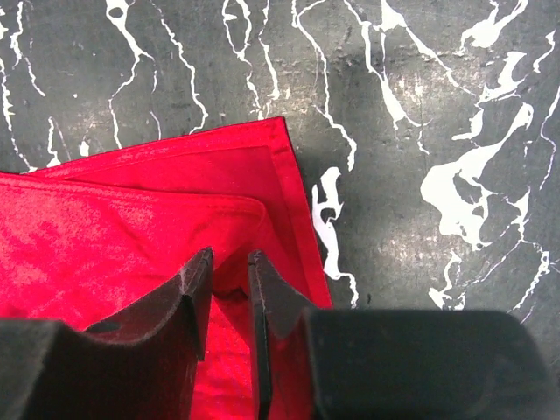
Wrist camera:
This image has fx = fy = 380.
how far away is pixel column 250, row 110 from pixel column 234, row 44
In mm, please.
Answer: approx 28 mm
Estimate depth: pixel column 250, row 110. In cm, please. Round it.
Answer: About 16 cm from the camera.
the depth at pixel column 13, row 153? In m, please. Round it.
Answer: I'd say 0.19 m.
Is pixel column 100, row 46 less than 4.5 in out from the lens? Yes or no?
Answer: No.
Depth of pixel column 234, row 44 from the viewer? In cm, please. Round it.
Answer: Its depth is about 16 cm.
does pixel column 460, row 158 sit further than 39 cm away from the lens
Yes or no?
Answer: No.
